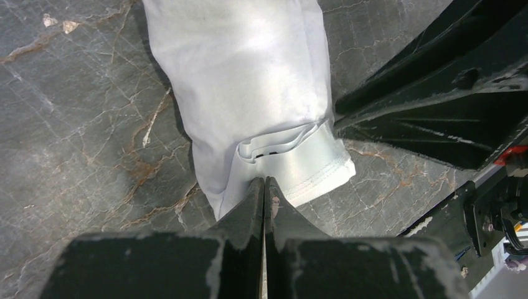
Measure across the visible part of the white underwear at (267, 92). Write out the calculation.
Real size ≈ 8.8 cm
Endpoints: (179, 111), (330, 79)
Size in pixels = sqrt((330 - 179)^2 + (111 - 79)^2) = 154 px
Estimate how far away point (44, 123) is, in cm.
11.8
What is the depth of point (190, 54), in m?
0.129
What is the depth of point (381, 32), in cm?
20.9
